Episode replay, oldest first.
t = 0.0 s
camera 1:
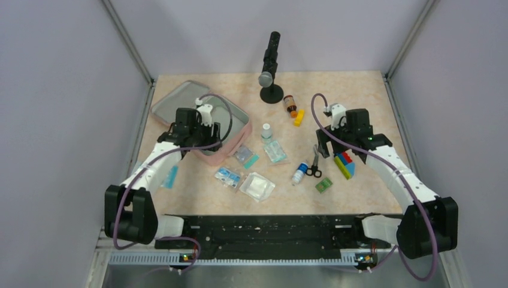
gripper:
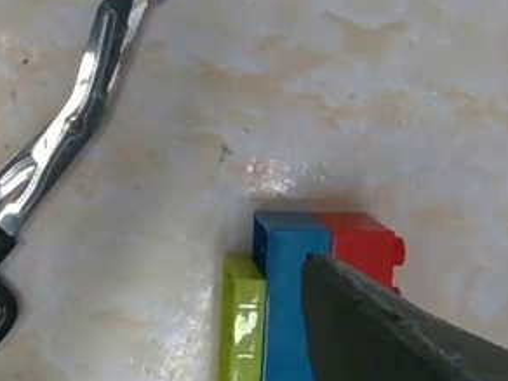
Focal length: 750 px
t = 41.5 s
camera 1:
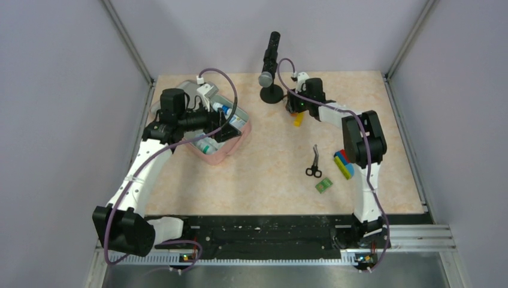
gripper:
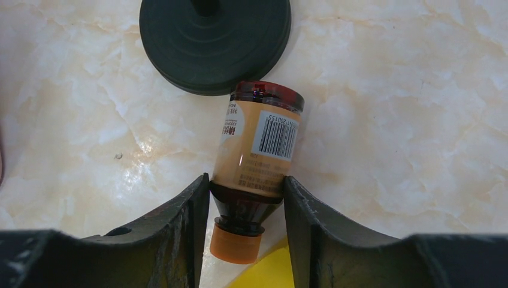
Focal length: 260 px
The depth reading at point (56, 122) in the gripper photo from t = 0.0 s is 9.7 inches.
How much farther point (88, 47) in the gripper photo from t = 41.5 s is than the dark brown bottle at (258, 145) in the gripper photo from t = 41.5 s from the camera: 2.6 inches.
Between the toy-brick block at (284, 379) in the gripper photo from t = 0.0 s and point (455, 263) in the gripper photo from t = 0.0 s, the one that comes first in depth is the toy-brick block at (284, 379) in the gripper photo from t = 0.0 s.
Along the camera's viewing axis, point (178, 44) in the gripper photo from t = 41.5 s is 7.0 inches out.
